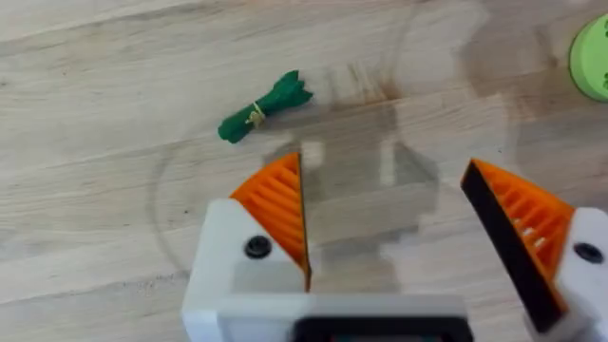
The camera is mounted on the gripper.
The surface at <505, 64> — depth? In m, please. 0.290 m
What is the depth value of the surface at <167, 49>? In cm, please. 29.0 cm
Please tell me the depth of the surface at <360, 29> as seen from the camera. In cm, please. 29.0 cm
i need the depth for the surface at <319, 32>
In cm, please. 29.0 cm
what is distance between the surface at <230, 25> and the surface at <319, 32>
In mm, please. 75 mm
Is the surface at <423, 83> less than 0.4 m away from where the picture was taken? Yep
